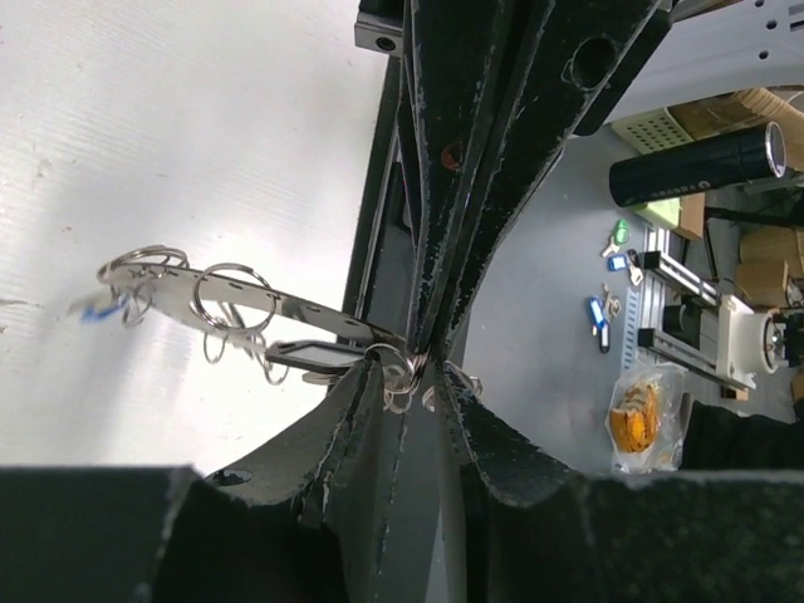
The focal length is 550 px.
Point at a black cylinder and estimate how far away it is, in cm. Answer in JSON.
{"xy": [725, 160], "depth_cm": 69.1}
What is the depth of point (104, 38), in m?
0.364
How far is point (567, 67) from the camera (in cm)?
10.9
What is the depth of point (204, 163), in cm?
40.4
